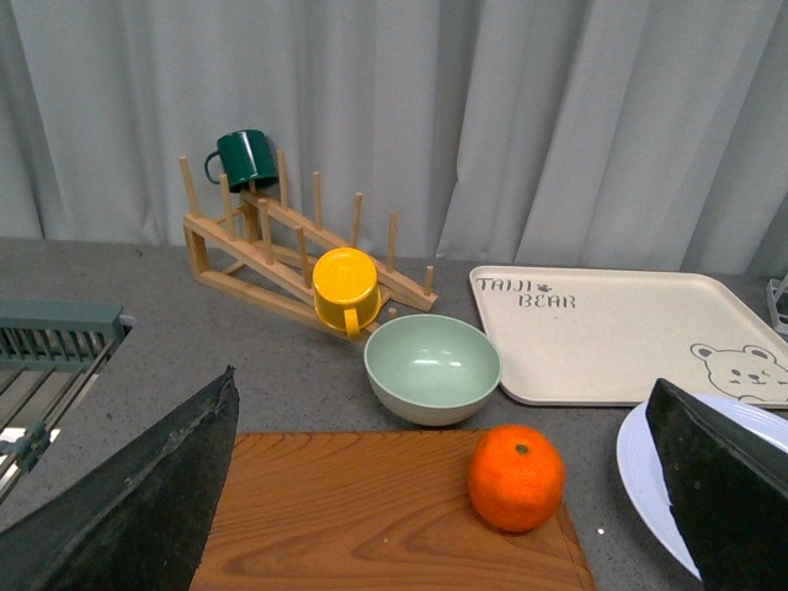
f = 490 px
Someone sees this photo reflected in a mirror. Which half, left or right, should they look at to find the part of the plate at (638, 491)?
left
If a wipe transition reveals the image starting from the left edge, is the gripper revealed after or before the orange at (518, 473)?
before
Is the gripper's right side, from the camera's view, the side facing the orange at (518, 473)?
yes
